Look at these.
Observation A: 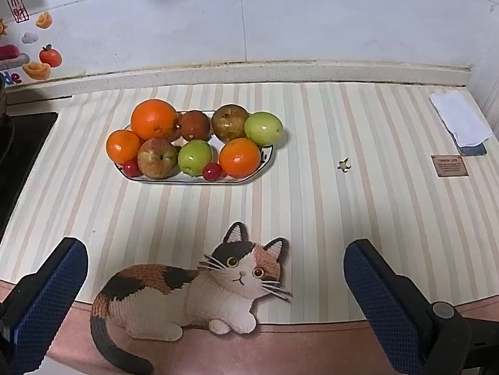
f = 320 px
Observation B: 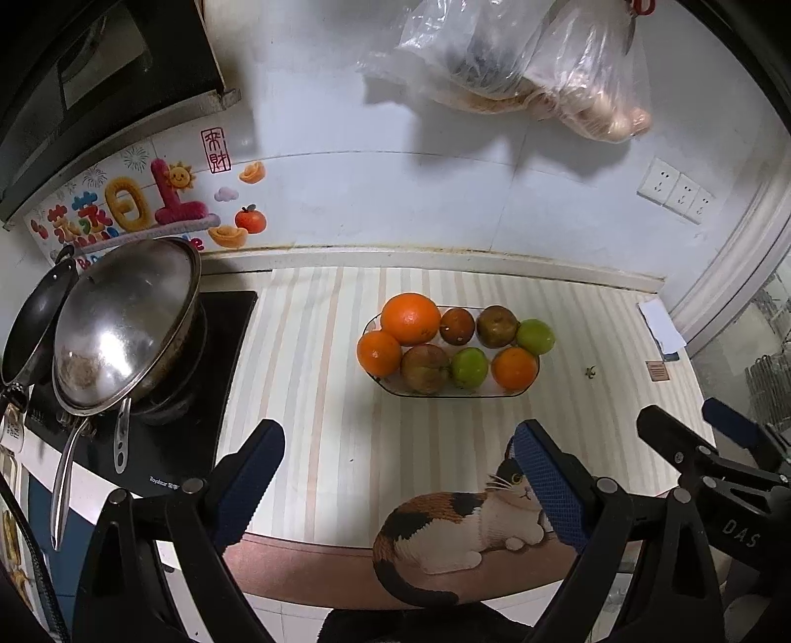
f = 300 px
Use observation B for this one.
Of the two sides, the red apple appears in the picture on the left.
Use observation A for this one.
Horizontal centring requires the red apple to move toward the right.
